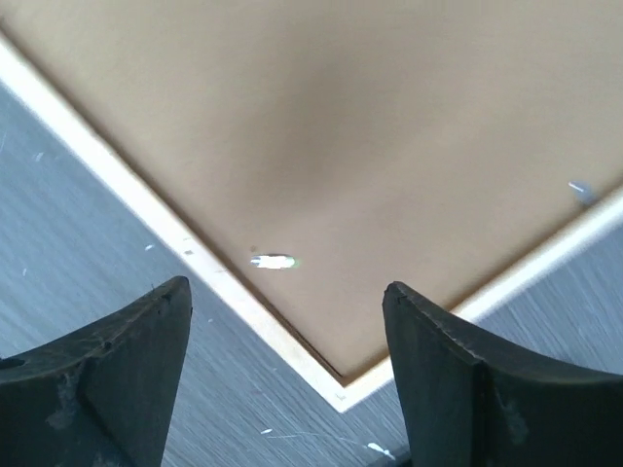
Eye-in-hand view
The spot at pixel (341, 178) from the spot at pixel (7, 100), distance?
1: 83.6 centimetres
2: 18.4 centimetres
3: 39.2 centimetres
2

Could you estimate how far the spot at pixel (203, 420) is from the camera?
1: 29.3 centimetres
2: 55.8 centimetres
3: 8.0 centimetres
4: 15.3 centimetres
1

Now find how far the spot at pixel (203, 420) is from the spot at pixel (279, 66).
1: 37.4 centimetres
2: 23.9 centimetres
2

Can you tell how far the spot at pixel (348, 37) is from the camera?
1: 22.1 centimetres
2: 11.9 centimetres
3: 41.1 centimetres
1

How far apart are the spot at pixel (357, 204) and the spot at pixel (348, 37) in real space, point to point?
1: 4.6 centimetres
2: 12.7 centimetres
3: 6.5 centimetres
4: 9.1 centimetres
4

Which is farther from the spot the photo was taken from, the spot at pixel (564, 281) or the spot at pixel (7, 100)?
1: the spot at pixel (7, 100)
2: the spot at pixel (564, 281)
2

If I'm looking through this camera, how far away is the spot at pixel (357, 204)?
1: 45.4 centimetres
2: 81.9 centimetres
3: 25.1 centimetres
3

